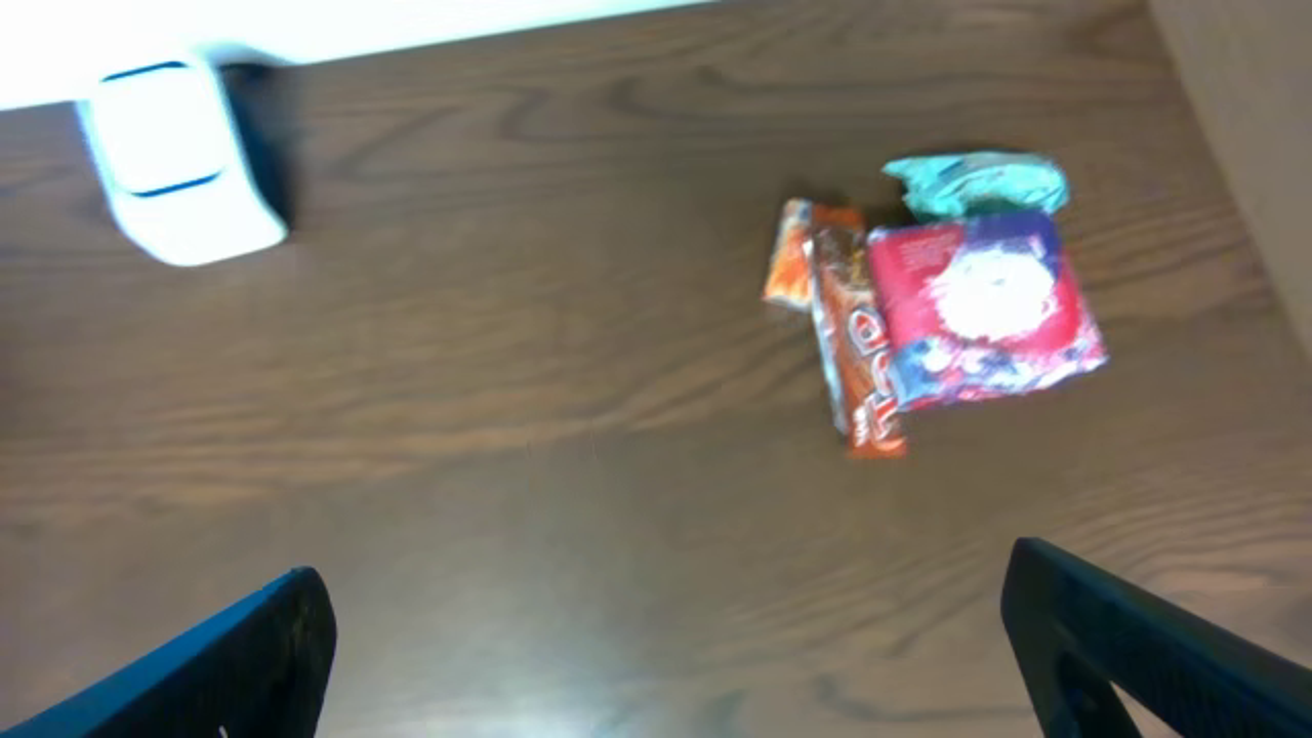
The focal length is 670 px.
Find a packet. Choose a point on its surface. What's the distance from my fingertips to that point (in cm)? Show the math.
Where the fingertips would meet: at (648, 610), depth ≈ 9.5 cm
Packet: at (845, 314), depth ≈ 45.5 cm
Ahead = object depth - fingertip depth = 45.5 - 9.5 = 36.0 cm
Right of the fingertips ≈ 13.4 cm
Down from the fingertips ≈ -7.0 cm
Distance = √(ahead² + right² + down²) = √(36.0² + 13.4² + (-7.0)²) = 39.0 cm
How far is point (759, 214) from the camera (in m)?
0.51
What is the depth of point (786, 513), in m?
0.46
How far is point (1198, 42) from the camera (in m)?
0.53
